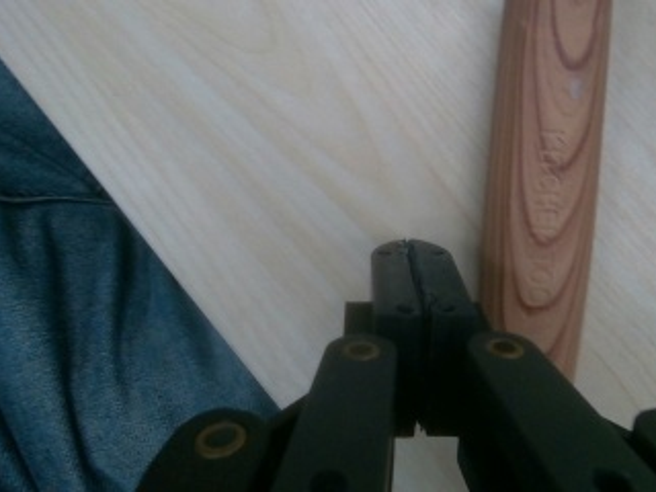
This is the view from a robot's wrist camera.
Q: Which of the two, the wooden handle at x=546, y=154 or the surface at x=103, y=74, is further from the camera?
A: Farther: the surface at x=103, y=74
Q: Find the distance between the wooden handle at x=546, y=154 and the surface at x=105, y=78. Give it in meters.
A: ~0.121 m
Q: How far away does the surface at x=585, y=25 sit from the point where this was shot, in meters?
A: Depth: 0.084 m.
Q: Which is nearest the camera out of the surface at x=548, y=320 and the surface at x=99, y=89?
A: It's the surface at x=548, y=320.
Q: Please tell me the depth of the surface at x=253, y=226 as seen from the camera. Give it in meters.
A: I'd say 0.126 m.
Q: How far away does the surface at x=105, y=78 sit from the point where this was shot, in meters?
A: Looks like 0.133 m.
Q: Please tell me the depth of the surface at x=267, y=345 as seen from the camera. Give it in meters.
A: It's about 0.127 m away.
